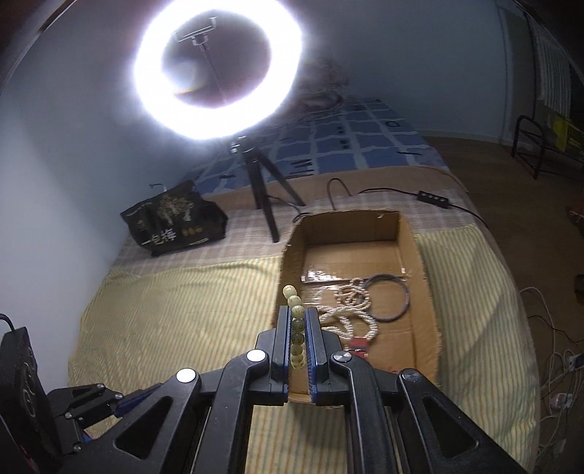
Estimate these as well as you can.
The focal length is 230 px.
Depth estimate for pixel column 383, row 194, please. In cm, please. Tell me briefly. Roughly 44.7 cm from the viewpoint.
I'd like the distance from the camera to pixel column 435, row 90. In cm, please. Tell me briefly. 104.0 cm or so.
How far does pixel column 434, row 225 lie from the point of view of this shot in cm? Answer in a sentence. It's roughly 35.5 cm from the lens.
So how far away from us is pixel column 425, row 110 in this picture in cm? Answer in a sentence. I'd say 118.8 cm.
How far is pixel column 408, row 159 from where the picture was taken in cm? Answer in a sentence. Its depth is about 54.8 cm.
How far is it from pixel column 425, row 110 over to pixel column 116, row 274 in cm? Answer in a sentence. The distance is about 195.6 cm.
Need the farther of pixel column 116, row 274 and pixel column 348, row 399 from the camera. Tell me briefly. pixel column 116, row 274
